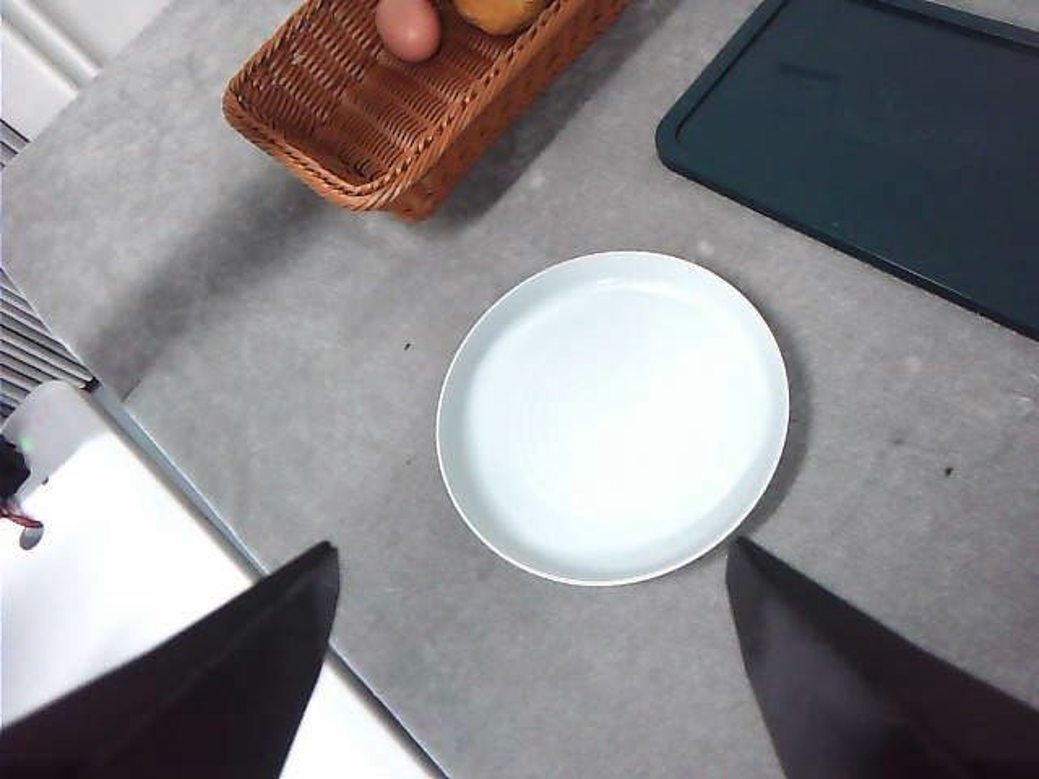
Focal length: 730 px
Compared to 11 inches, is the white plate @ <611, 414> wider?
Answer: Nope
what is distance of the egg @ <409, 41> to the camera
(Unit: inches) Digits only.
Answer: 20
So how far away from us is the white plate @ <611, 414> in this picture, in inches? Digits only.
Answer: 15
